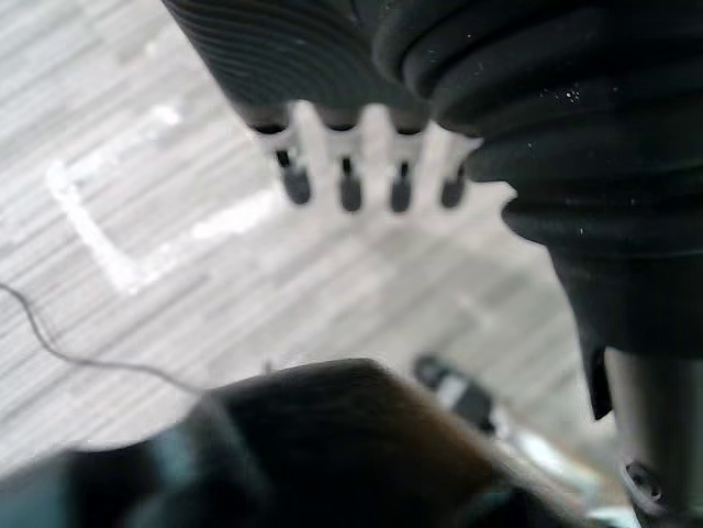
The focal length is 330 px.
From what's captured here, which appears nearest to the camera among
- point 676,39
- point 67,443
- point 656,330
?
point 676,39

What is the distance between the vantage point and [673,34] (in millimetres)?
64

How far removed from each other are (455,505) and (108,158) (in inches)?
32.76

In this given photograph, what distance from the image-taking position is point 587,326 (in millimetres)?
103

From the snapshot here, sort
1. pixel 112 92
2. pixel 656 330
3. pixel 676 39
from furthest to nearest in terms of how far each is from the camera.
pixel 112 92
pixel 656 330
pixel 676 39

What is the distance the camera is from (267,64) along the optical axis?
76 millimetres

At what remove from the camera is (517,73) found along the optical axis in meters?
0.076

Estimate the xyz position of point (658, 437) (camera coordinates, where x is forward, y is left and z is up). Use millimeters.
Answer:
(105, -93, -52)

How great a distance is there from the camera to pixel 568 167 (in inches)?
3.24

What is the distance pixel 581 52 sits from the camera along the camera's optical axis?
2.70 inches

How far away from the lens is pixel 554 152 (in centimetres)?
8.2

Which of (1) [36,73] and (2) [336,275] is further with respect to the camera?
(1) [36,73]

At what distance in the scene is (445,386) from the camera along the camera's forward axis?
0.545 meters

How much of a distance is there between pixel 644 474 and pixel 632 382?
44 millimetres

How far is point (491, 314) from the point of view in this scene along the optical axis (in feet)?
1.851

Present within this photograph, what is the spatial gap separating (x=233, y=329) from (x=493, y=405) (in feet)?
1.477

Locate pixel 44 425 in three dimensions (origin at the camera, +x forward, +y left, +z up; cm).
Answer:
(55.0, 53.3, -25.3)

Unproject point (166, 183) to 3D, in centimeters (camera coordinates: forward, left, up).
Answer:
(64.9, 38.3, 17.6)

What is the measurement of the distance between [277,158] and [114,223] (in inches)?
25.30

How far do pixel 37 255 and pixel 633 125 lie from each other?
2.771 ft

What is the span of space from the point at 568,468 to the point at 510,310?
25.2cm

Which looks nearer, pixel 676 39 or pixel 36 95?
pixel 676 39
